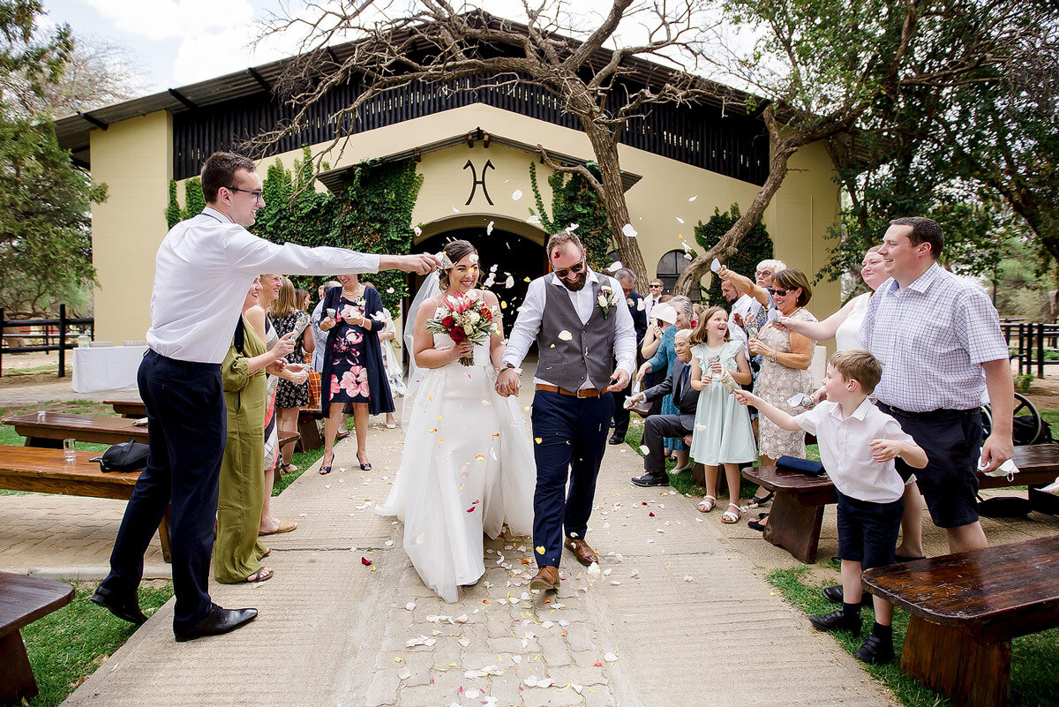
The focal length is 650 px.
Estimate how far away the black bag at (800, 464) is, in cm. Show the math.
Opposite edges: (775, 461), (825, 470)
Actual size ≈ 37.5 cm
Size in the image = √((825 − 775)² + (470 − 461)²) = 51 px
Distance = focal length × actual size / size in the image = 650 × 37.5 / 51 = 477.9 cm
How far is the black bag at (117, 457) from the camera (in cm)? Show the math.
Opposite edges: (92, 460), (148, 445)
Actual size ≈ 39.6 cm
Size in the image = √((148 − 92)² + (460 − 445)²) = 58 px
Distance = focal length × actual size / size in the image = 650 × 39.6 / 58 = 443.8 cm
